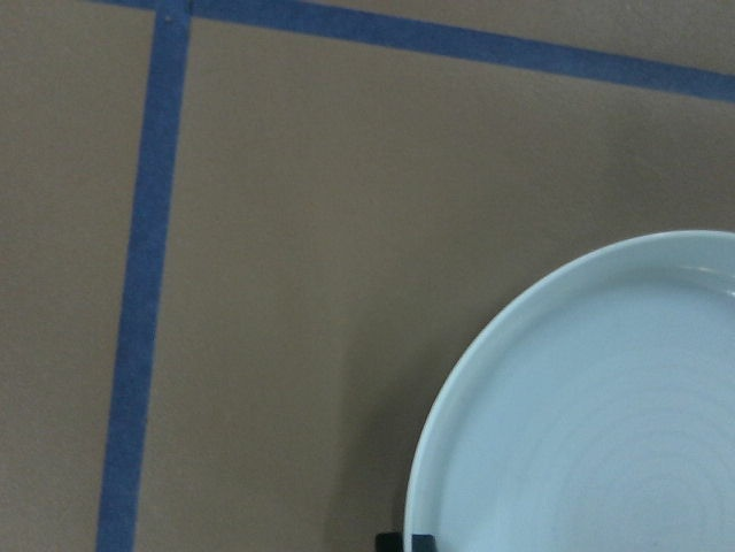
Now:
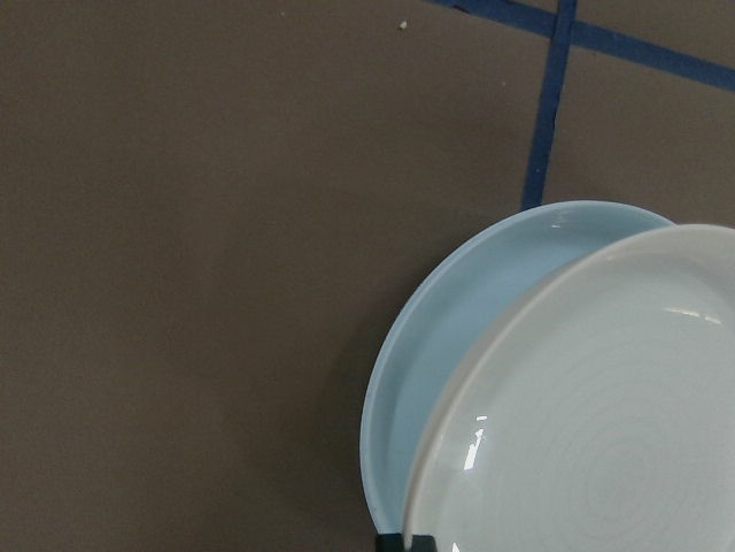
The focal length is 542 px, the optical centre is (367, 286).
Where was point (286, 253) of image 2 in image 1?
out of view
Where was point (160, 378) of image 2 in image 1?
out of view
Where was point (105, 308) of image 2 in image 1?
out of view
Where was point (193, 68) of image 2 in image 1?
out of view
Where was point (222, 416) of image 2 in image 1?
out of view
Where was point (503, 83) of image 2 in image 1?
out of view
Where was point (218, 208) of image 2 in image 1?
out of view
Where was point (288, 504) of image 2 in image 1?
out of view
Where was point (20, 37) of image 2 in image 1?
out of view
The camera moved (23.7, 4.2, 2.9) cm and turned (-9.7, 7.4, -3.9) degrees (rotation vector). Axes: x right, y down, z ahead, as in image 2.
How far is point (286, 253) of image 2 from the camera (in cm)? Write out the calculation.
Same point in image 1: out of view, so can't triangulate
Estimated depth ≈ 21.4 cm
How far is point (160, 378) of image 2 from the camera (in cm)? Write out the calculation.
Same point in image 1: out of view, so can't triangulate
Estimated depth ≈ 20.8 cm
